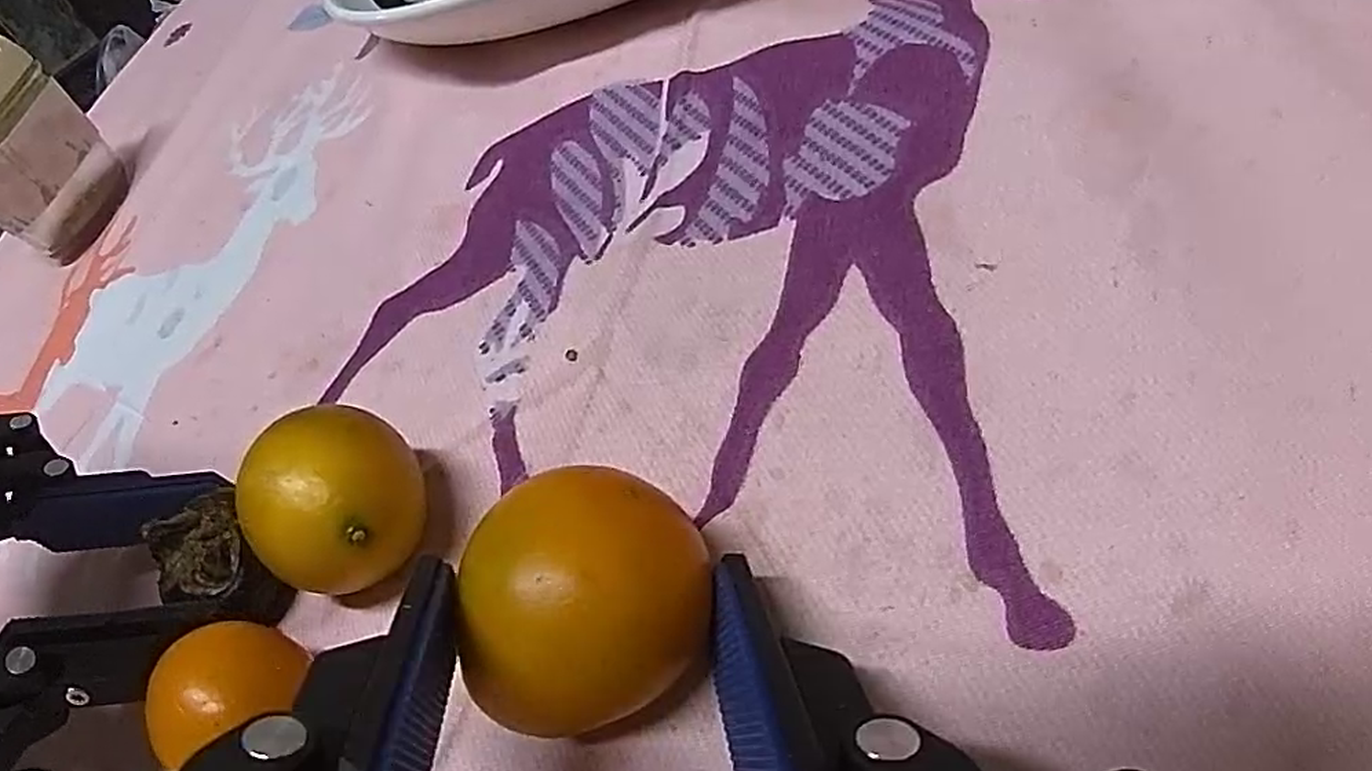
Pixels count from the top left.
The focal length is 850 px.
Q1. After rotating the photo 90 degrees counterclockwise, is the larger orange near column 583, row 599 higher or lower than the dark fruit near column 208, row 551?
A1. Higher.

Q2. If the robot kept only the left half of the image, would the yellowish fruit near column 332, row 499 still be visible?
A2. Yes.

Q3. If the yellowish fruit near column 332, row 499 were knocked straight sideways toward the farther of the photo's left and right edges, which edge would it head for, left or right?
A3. Right.

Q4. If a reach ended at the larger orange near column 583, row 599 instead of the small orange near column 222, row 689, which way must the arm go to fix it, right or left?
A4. Left.

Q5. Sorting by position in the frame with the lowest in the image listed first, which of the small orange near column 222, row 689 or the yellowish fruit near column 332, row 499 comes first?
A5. The small orange.

